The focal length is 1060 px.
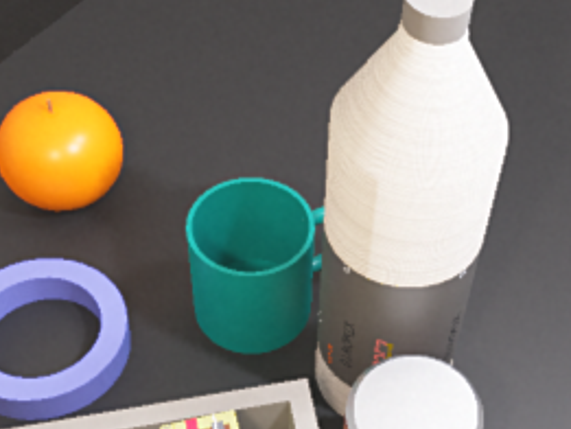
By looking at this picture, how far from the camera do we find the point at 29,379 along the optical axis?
666mm

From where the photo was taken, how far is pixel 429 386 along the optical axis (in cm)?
56.4

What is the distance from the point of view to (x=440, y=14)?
45.0 centimetres

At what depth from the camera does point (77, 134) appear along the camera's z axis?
73.2 centimetres

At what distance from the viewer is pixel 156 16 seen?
918 mm

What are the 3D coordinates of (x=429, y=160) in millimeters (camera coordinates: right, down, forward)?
(66, -25, 485)

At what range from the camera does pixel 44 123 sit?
73.2 cm

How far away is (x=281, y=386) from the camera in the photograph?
0.604 meters

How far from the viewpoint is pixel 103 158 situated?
0.742 metres

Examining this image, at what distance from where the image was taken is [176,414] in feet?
1.946
